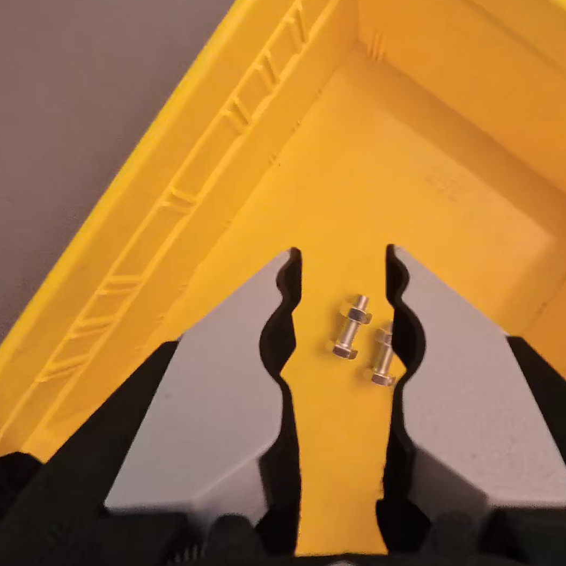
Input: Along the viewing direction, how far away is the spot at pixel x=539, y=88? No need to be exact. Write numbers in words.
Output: eighteen centimetres
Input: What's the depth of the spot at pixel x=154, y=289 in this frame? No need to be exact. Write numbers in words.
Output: twenty-four centimetres
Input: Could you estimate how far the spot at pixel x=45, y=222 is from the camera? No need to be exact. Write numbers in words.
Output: twenty-nine centimetres
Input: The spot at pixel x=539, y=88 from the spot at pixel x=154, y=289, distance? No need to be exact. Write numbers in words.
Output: twenty-one centimetres
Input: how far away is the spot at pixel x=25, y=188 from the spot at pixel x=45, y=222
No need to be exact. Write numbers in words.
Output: two centimetres
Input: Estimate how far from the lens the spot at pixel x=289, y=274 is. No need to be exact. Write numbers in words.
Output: twelve centimetres
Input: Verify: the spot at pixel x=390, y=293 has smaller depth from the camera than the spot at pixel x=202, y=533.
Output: no
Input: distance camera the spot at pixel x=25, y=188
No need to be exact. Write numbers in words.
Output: twenty-nine centimetres
